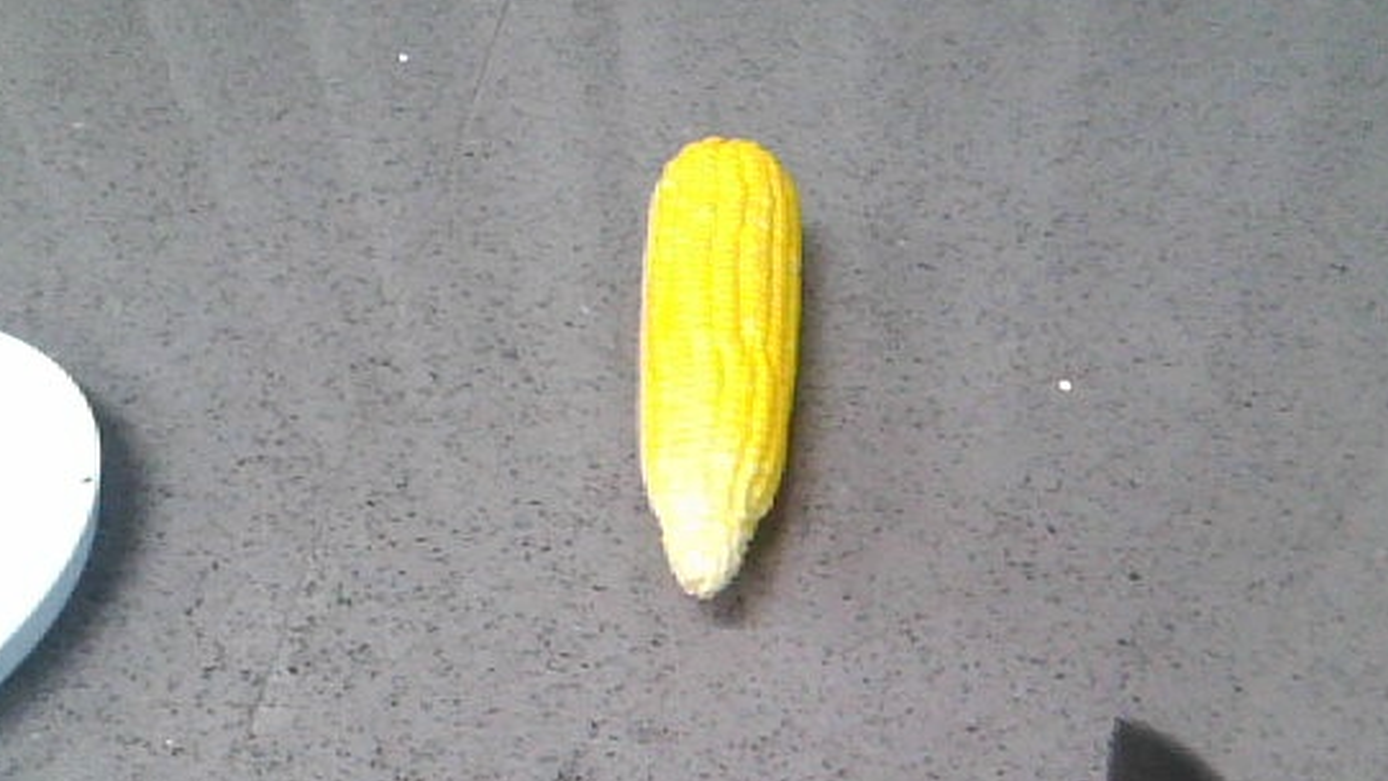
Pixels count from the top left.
[request] How wide does the hand have to open to take the corn at pixel (723, 224)? Roughly is fine. Don't use digits.
[reply] forty-five millimetres
[request] What's the depth to the corn at pixel (723, 224)? Roughly is fine. Don't use digits.
[reply] three hundred ninety-seven millimetres
